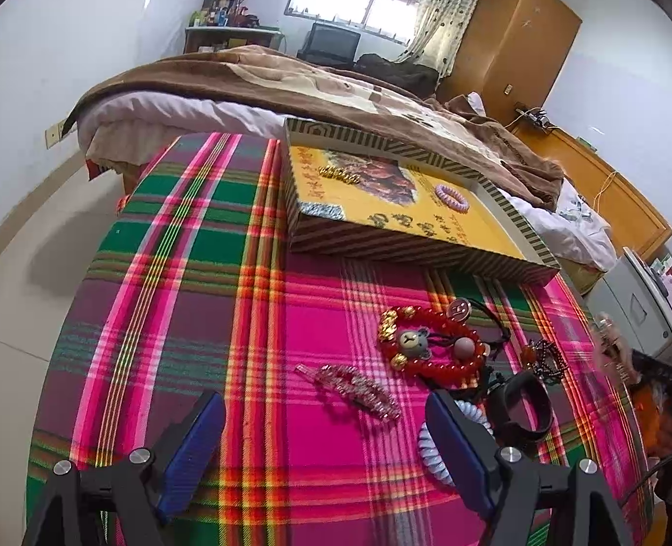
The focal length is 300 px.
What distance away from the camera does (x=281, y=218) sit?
244 mm

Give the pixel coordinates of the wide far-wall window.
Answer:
(353, 8)

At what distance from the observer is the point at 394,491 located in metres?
0.12

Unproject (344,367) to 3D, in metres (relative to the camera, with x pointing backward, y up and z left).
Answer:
(-0.156, -0.051, -0.005)

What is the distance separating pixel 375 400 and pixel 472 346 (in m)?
0.09

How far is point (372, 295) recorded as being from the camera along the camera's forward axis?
0.689 feet

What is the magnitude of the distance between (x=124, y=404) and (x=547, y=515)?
26.9cm

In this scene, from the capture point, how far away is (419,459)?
0.13 metres

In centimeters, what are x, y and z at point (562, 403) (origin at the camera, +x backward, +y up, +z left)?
(-19.2, -10.7, -20.4)

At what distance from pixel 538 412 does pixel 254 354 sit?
0.695 feet

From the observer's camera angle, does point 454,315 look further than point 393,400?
Yes

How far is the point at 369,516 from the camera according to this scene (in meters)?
0.10

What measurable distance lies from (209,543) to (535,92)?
8.893 ft

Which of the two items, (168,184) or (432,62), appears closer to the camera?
(168,184)

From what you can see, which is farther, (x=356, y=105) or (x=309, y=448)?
(x=356, y=105)

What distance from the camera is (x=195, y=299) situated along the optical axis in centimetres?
16.4

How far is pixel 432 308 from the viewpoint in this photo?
8.73 inches

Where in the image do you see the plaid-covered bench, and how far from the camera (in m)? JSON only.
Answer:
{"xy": [213, 311], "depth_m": 0.162}

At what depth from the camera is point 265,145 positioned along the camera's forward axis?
13.66 inches
